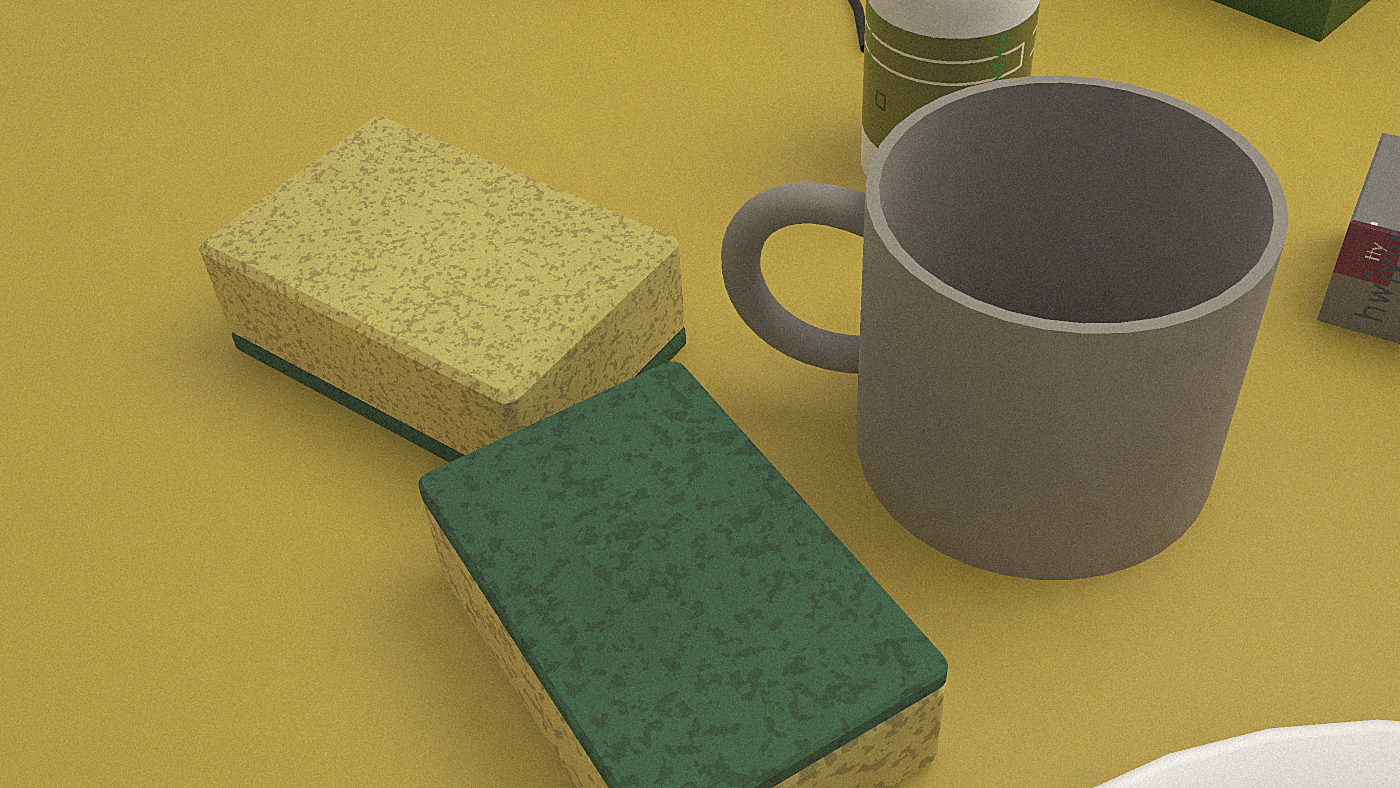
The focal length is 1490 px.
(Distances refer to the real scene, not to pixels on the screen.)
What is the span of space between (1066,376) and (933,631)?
0.07 m

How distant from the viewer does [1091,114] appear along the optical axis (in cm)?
36.2

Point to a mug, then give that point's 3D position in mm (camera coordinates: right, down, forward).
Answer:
(1048, 239), at (92, -41, 392)

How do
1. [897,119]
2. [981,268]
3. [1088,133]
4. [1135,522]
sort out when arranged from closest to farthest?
[1135,522] < [1088,133] < [981,268] < [897,119]

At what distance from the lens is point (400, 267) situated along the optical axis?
387mm

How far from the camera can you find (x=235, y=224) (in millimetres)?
403

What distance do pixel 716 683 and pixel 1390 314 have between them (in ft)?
0.73

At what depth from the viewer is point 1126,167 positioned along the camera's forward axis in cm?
36.8

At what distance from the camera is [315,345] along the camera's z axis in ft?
1.29

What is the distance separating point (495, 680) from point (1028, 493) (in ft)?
0.42

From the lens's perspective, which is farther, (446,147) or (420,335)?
(446,147)

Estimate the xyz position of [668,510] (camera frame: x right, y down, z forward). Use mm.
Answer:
(-7, 26, 329)

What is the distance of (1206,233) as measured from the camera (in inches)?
14.13

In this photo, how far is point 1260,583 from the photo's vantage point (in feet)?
1.15

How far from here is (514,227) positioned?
0.40 m

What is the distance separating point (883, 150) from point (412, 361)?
0.409 feet

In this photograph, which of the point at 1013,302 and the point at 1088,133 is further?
the point at 1013,302

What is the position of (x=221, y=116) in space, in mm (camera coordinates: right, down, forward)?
(-163, -94, 507)
